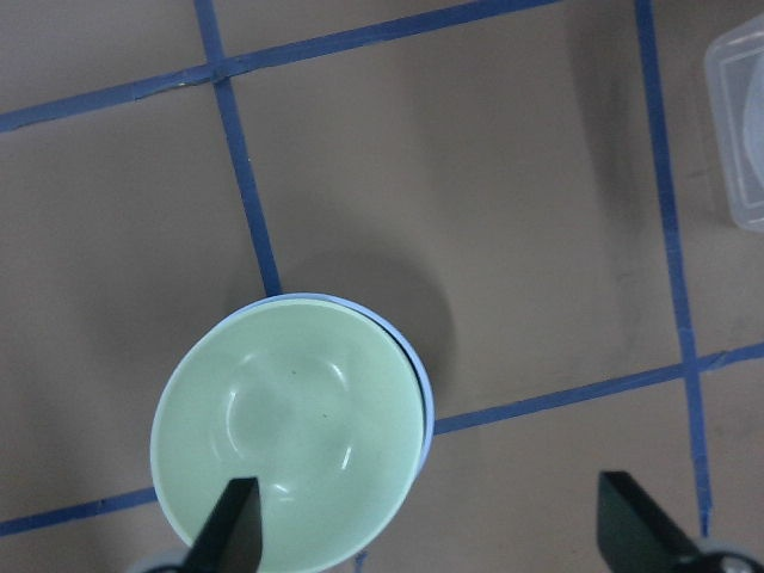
tool tip to the green bowl at (x=299, y=396) (millimetres) ... 191
